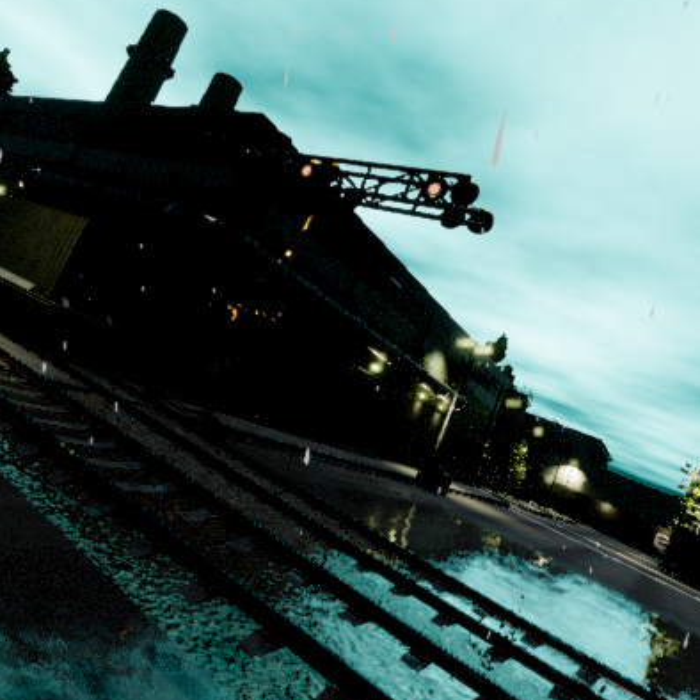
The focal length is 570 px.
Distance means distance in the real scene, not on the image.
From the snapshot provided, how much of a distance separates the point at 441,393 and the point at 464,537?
20675 mm

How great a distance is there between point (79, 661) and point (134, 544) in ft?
6.76

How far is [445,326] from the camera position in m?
41.5

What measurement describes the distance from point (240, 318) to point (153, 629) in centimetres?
1469

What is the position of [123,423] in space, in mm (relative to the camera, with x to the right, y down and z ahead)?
(-5048, 1565, 12326)

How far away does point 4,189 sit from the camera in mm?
27693

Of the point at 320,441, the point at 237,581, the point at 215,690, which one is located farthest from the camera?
the point at 320,441

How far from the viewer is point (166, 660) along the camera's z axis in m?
4.90

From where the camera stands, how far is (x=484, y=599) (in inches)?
446

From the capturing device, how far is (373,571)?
1013cm

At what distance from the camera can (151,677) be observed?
4574 mm

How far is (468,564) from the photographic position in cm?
1628

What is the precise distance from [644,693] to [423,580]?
353 cm

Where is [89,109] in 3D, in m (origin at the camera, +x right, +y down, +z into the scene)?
(-13.10, -12.08, 25.75)

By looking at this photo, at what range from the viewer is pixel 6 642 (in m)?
4.07

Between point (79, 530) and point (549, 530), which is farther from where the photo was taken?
point (549, 530)

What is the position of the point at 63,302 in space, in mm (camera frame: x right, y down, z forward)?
(-8391, -1394, 15590)

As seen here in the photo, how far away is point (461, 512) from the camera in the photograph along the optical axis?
29.8 metres

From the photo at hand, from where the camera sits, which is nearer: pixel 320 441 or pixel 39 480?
pixel 39 480

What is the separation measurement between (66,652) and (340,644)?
3.09 meters

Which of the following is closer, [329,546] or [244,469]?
[329,546]

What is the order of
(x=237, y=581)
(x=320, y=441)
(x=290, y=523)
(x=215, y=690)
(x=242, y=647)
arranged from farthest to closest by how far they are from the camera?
1. (x=320, y=441)
2. (x=290, y=523)
3. (x=237, y=581)
4. (x=242, y=647)
5. (x=215, y=690)

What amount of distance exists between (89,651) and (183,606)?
1278 mm
